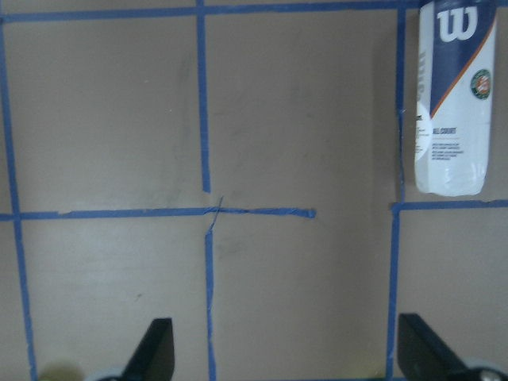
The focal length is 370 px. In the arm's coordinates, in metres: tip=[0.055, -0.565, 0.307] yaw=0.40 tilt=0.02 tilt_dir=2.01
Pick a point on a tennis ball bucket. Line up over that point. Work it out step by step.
Tennis ball bucket: pixel (453, 103)
Where the gripper would land: (267, 217)
Offset right in the picture: about 0.196 m
Offset up in the picture: about 0.128 m
Picture right, in the arm's axes = (cos(yaw), sin(yaw)) = (cos(0.40), sin(0.40)) = (0.921, 0.389)
Picture up, in the arm's axes = (-sin(yaw), cos(yaw)) = (-0.389, 0.921)
Move = offset right * picture right + offset up * picture up = 0.196 * (0.921, 0.389) + 0.128 * (-0.389, 0.921) = (0.131, 0.194) m
Goal = tip + move = (0.055, -0.565) + (0.131, 0.194) = (0.186, -0.371) m
Distance to move = sqrt(0.131^2 + 0.194^2) = 0.234 m
Lined up to begin with (within 0.02 m)? 0.234 >= 0.02, so no
